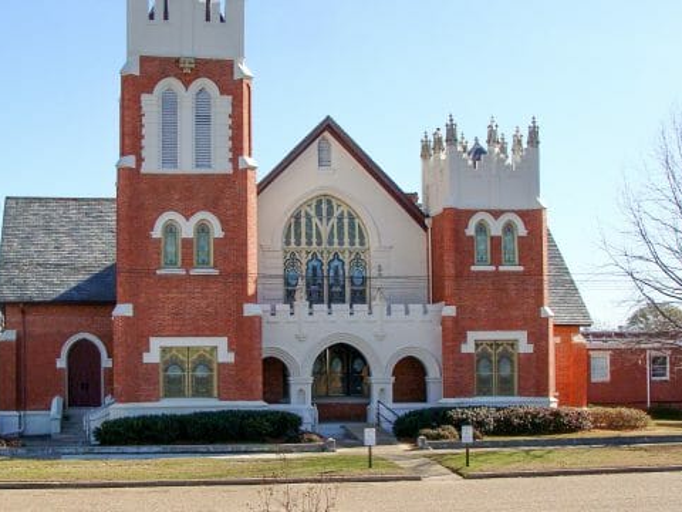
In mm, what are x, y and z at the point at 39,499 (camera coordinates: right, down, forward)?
(-5727, 4622, 21625)

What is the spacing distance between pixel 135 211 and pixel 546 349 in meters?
13.8

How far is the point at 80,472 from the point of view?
83.2ft

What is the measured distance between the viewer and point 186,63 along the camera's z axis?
3507cm

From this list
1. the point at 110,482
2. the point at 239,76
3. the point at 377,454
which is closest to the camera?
the point at 110,482

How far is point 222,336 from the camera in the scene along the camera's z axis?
3465 cm

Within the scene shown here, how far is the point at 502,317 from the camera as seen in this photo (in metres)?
37.0

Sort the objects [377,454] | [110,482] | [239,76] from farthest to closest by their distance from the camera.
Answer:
1. [239,76]
2. [377,454]
3. [110,482]

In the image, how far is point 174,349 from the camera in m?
34.5

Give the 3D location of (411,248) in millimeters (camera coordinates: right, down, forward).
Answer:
(2391, -266, 39024)

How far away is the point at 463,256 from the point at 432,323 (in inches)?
93.9

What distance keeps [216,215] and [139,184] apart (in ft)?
8.22

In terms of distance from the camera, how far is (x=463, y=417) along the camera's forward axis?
34.0 m

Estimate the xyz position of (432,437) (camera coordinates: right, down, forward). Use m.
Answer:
(2.58, 5.10, 32.34)

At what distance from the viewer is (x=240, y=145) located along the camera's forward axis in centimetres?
3520

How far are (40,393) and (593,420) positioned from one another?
18.2 meters

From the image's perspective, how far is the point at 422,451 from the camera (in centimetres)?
3077

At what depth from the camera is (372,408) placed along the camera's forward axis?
36.9m

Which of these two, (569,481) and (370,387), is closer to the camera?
(569,481)

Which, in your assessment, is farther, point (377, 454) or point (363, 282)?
point (363, 282)

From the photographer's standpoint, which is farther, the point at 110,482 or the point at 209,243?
the point at 209,243

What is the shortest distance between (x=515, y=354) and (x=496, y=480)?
12794 millimetres

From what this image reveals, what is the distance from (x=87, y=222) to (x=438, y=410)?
51.4 feet
